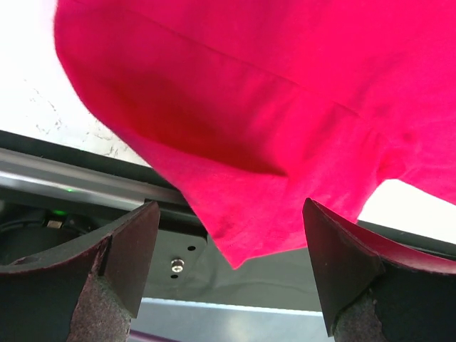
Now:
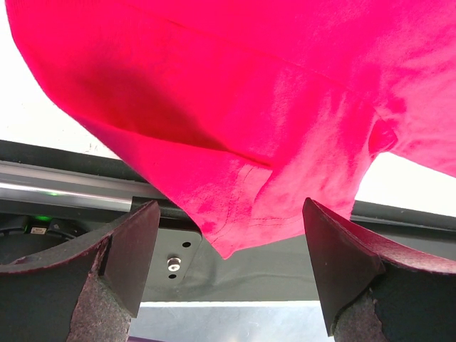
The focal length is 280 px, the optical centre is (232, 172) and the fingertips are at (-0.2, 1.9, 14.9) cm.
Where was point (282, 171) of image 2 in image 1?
[292, 188]
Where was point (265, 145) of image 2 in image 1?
[279, 163]
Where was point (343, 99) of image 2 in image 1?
[356, 126]
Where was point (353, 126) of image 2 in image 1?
[364, 152]
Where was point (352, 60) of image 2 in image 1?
[367, 91]
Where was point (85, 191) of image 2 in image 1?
[100, 189]
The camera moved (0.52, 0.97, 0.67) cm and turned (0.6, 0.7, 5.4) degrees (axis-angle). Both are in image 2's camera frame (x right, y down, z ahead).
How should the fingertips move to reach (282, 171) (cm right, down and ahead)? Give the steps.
Match in image 1: (292, 188)
Lens distortion: small
With the camera's turn undone = (292, 188) rotated by (-0.6, -0.7, -5.4) degrees = (290, 185)
Disparity in y = 185 - 171 = 14 px
Pixels from centre = 185 - 172 = 13 px
Depth = (focal length × move down - pixels from centre × move ahead) / disparity = (280 × 0.97 - 13 × 0.67) / 14 = (271.6 - 8.71) / 14 = 262.89 / 14 = 18.8 cm
Right of the camera = (x - centre x) × depth / focal length = (282 - 232) × 18.8 / 280 = 3.4 cm
Down from the camera = (y - centre y) × depth / focal length = (171 - 172) × 18.8 / 280 = -0.1 cm
Offset = (right, down, depth) - fingertips = (3.4, -0.1, 18.8) - (-0.2, 1.9, 14.9) = (3.6, -2.0, 3.9) cm
Is that point where the fingertips would close? no
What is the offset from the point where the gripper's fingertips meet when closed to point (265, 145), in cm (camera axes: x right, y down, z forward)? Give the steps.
Match in image 1: (279, 163)
Lens distortion: small
With the camera's turn undone = (279, 163) rotated by (-0.6, -0.7, -5.4) degrees = (275, 162)
Disparity in y = 162 - 145 = 17 px
Pixels from centre = 162 - 172 = -10 px
Depth = (focal length × move down - pixels from centre × move ahead) / disparity = (280 × 0.97 - (-10) × 0.67) / 17 = (271.6 - (-6.7)) / 17 = 278.3 / 17 = 16.4 cm
Right of the camera = (x - centre x) × depth / focal length = (265 - 232) × 16.4 / 280 = 1.9 cm
Down from the camera = (y - centre y) × depth / focal length = (145 - 172) × 16.4 / 280 = -1.6 cm
Offset = (right, down, depth) - fingertips = (1.9, -1.6, 16.4) - (-0.2, 1.9, 14.9) = (2.1, -3.5, 1.5) cm
Is that point where the fingertips would close? no
